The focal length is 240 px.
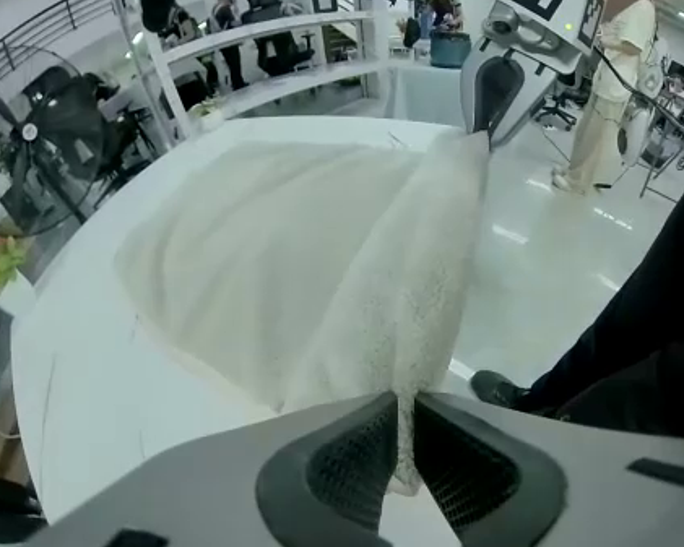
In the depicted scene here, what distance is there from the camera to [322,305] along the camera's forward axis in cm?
17.8

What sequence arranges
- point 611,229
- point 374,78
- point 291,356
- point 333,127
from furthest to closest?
point 374,78 > point 611,229 > point 333,127 > point 291,356

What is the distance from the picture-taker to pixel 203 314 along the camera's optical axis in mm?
199

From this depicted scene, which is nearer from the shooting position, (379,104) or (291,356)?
(291,356)

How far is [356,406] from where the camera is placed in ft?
0.313

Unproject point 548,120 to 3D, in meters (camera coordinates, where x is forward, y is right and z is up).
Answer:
(1.992, 2.365, 1.910)

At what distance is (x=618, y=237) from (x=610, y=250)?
0.649ft

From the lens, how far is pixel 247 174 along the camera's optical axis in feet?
1.131

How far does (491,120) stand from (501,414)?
0.914 feet

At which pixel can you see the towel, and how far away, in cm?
(322, 249), 21.4 cm

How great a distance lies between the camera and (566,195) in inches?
49.48

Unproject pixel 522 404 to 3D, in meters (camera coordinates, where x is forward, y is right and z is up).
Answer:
(0.553, 0.521, -0.408)

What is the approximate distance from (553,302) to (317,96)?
2783mm

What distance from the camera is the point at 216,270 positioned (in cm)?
22.7

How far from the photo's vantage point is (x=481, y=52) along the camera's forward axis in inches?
6.70

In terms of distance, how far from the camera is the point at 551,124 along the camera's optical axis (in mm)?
1949

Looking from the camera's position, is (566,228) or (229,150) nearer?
(229,150)

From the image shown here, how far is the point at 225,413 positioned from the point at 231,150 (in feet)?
1.472
